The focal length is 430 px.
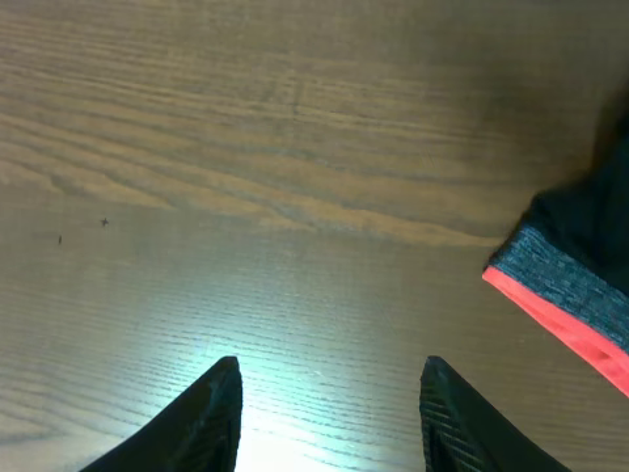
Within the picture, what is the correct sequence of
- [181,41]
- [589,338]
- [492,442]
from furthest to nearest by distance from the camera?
[181,41]
[589,338]
[492,442]

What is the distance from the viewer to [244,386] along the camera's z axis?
315 millimetres

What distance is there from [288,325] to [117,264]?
0.456 ft

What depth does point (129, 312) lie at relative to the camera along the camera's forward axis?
12.83 inches

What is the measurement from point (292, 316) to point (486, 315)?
5.47 inches

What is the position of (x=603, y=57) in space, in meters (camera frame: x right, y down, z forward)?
(0.206, -0.128, 0.292)

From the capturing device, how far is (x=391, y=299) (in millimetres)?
305

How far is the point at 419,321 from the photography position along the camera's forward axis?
0.302 meters

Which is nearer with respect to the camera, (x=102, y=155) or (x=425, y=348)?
(x=425, y=348)

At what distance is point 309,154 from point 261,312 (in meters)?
0.122

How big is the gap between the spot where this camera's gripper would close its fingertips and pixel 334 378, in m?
0.224

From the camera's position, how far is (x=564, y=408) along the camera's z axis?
0.290 metres

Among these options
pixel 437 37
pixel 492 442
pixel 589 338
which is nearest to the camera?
pixel 492 442

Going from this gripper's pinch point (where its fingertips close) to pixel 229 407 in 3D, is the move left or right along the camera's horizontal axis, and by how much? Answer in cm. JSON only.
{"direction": "left", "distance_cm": 2.0}

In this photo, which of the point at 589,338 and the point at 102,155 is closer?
the point at 589,338

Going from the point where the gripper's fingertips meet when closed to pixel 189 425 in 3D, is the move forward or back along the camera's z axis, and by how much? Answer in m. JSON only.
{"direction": "back", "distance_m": 0.030}

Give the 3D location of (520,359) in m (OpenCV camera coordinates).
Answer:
(0.146, 0.088, 0.294)

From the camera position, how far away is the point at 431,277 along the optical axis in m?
0.302

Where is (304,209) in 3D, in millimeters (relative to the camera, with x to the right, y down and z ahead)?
(-7, -20, 313)

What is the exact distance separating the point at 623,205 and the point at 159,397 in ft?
1.139

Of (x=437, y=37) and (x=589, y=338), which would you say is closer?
(x=589, y=338)

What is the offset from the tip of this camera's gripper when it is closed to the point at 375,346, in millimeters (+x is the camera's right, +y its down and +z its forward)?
(41, 45, 211)

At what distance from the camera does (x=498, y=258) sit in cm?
28.6

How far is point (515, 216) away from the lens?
297 millimetres

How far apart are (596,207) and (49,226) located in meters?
0.396

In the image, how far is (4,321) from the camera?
336 mm

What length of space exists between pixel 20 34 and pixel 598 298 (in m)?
0.472
